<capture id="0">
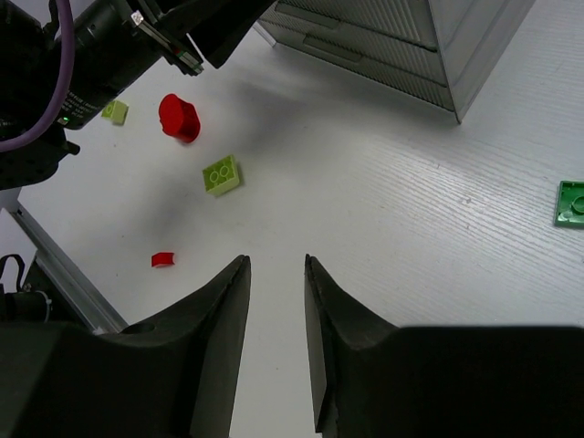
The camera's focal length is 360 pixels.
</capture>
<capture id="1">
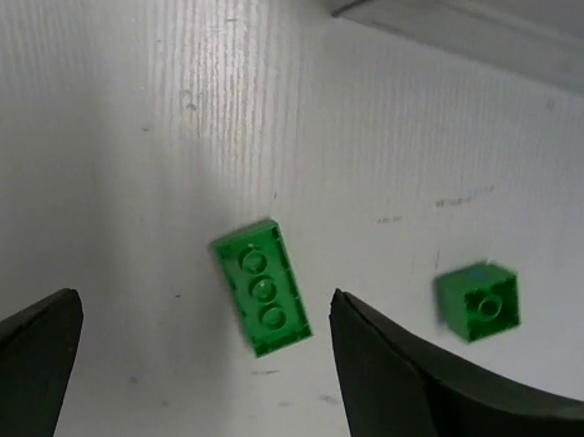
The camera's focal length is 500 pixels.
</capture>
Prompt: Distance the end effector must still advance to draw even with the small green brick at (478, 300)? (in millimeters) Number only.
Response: 58

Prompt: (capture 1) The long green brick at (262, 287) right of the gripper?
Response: yes

